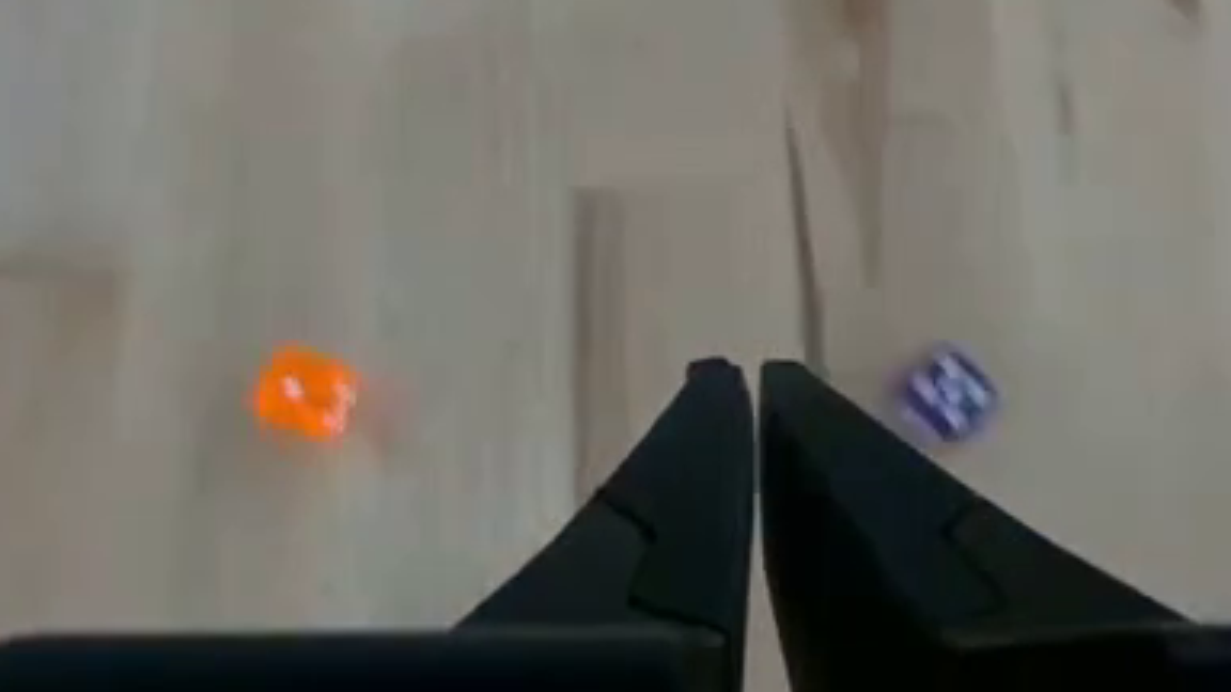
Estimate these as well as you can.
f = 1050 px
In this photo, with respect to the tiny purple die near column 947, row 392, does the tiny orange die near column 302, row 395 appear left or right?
left
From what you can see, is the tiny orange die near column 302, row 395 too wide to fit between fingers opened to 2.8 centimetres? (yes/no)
no
